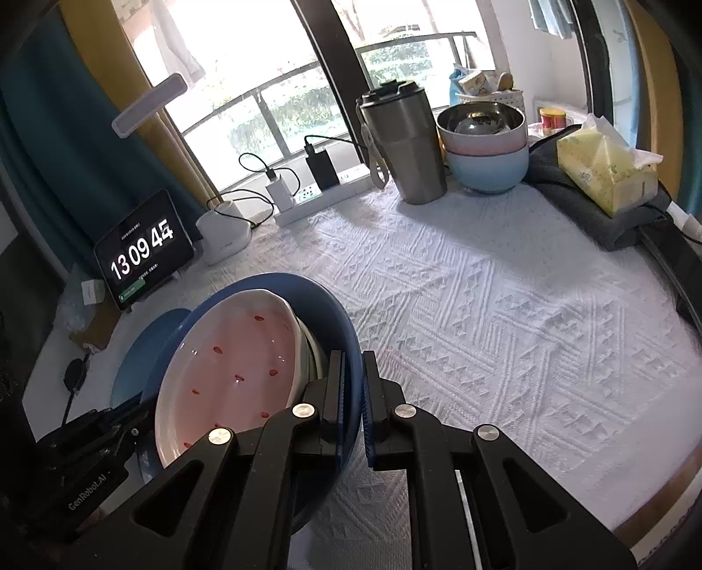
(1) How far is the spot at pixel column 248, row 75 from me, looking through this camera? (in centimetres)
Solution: 133.0 cm
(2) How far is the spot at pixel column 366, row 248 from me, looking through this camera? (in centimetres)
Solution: 32.0 cm
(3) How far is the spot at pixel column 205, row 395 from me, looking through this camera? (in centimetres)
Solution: 15.2 cm
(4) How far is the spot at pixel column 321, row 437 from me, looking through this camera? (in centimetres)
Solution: 7.1 cm
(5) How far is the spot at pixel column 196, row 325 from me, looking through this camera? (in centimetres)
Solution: 15.8 cm
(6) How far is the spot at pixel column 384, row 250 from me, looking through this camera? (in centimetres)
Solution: 30.6 cm
